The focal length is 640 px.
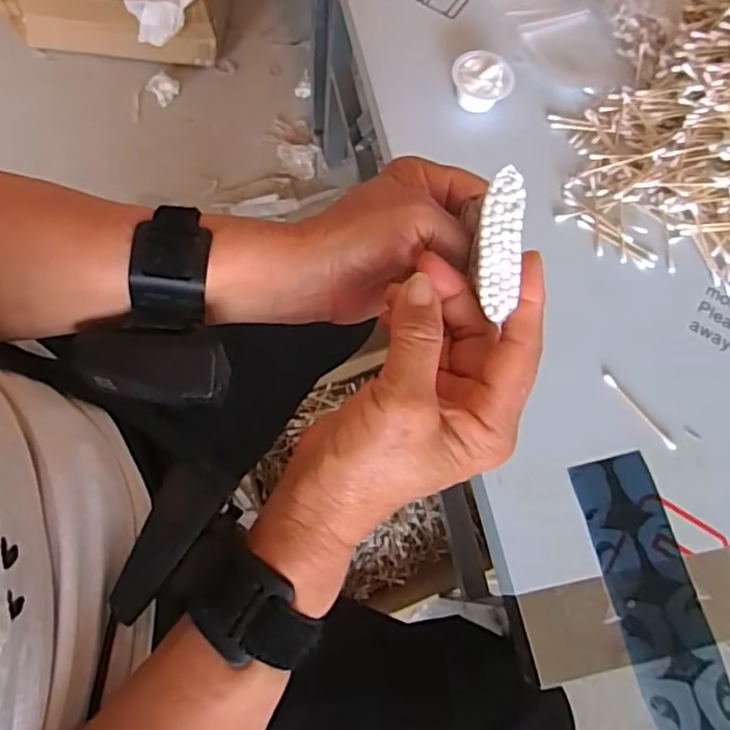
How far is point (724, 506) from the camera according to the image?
0.487 meters

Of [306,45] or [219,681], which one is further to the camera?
[306,45]

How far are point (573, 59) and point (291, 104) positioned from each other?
62.3 centimetres

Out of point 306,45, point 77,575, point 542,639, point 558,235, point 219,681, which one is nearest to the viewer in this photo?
point 219,681

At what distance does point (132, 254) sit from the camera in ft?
0.954

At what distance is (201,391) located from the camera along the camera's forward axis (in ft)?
0.970

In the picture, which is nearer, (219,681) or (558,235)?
(219,681)

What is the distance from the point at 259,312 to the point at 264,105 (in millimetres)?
897

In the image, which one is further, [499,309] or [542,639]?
[542,639]

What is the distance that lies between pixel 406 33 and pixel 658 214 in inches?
11.18

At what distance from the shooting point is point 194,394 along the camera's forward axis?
0.970 ft

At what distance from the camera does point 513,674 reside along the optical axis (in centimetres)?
47.5

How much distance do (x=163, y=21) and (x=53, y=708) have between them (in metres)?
1.014

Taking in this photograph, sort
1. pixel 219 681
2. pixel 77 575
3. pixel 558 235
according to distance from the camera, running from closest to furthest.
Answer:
pixel 219 681 → pixel 77 575 → pixel 558 235

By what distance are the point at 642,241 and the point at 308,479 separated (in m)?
0.408

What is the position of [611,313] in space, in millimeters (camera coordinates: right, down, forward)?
(197, -43, 524)

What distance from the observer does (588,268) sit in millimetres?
536

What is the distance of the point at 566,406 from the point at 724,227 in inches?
8.30

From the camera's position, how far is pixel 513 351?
0.270 metres

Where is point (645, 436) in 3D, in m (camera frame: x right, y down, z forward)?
(0.210, 0.052, 0.497)

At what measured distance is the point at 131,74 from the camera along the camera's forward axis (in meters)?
1.099

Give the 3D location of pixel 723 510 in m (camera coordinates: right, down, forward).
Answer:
(0.259, 0.104, 0.486)

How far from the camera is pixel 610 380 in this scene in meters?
0.509
